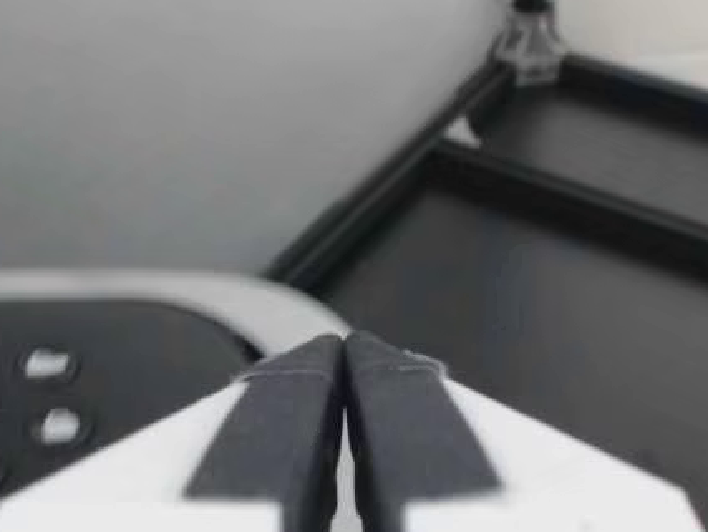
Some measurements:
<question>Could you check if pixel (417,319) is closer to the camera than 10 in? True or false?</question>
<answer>false</answer>
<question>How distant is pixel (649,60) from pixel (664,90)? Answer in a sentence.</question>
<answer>Measured point to point, pixel (664,90) and pixel (649,60) are 3.5 in apart.</answer>
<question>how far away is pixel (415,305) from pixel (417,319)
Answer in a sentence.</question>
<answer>Pixel (417,319) and pixel (415,305) sit about 0.5 in from each other.</answer>
